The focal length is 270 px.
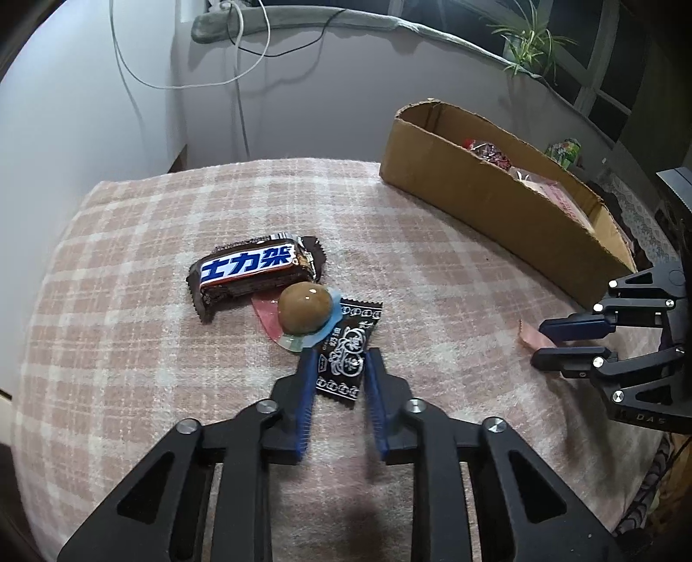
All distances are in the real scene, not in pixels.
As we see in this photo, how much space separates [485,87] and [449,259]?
65.4 cm

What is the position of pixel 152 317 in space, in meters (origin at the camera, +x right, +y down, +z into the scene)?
(-0.106, 0.017, 0.122)

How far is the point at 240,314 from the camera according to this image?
133 millimetres

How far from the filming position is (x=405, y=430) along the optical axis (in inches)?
2.82

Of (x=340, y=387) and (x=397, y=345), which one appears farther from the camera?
(x=397, y=345)

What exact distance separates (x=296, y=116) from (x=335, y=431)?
0.619 metres

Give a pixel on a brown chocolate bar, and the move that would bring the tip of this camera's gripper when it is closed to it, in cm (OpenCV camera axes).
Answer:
(250, 270), offset (-4.5, -4.3, -0.2)

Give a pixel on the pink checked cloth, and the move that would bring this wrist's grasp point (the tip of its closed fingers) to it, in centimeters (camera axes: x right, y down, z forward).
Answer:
[129, 267], offset (-14.1, -4.8, 0.5)

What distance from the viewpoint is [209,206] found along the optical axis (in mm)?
176

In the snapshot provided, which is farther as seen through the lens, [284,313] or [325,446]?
[284,313]

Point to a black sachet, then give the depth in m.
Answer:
(346, 346), 0.120 m

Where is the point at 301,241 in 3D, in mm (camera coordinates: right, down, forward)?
(-24, -29, 161)

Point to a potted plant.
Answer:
[527, 43]

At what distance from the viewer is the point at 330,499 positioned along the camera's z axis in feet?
0.277

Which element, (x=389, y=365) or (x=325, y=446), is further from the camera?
(x=389, y=365)

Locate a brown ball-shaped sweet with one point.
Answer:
(305, 307)

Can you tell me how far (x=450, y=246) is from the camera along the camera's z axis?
183 millimetres

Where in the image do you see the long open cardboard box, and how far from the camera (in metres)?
(475, 189), 0.170 metres

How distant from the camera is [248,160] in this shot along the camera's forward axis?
0.581 metres

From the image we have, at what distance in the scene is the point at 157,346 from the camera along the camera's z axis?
0.371ft

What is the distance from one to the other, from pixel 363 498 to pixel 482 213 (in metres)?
0.203

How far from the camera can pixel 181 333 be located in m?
0.120

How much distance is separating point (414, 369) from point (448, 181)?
0.141m
